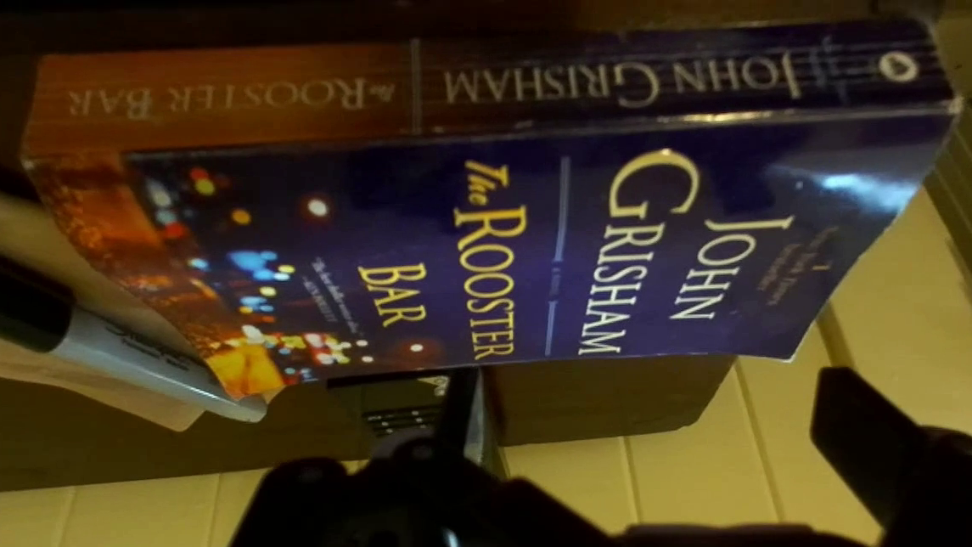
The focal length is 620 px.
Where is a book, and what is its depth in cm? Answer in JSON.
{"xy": [379, 206], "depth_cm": 13.1}
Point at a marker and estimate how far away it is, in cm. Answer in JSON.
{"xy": [39, 319], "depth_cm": 18.8}
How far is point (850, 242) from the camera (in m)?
0.15
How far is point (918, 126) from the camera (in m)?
0.12
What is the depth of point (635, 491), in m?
0.37
